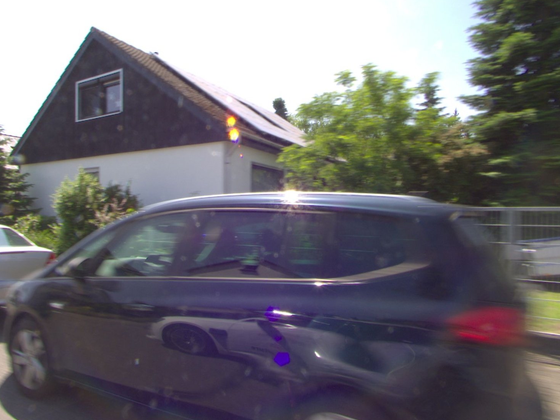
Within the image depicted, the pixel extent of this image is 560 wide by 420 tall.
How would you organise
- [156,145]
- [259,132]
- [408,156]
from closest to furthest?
[408,156] → [156,145] → [259,132]

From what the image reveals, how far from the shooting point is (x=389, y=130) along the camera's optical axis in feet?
31.4

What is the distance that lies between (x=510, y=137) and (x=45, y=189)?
15.7 metres

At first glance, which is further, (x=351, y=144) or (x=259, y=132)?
(x=259, y=132)

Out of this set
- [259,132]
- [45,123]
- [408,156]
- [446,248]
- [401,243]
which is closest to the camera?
[446,248]

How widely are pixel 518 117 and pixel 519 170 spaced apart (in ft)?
4.03

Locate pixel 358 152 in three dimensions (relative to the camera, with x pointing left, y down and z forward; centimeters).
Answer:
(-200, -141, 985)

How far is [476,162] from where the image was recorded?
1026 cm

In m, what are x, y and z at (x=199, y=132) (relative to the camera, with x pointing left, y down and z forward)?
(2.19, -1.99, 10.00)

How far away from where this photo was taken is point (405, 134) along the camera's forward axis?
896cm

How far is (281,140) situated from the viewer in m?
12.6

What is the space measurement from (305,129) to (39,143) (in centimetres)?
1033

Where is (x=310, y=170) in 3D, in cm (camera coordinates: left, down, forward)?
(-78, -99, 992)

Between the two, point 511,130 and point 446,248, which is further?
point 511,130

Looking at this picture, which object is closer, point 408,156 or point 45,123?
point 408,156

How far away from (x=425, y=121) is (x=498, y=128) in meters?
1.72

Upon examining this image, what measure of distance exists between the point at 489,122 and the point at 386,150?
4005 mm

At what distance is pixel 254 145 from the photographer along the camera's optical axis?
1069 centimetres

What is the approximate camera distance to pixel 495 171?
388 inches

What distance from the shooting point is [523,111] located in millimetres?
9969

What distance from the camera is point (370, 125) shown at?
8522 mm

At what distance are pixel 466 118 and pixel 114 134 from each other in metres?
10.3

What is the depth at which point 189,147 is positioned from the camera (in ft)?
33.7
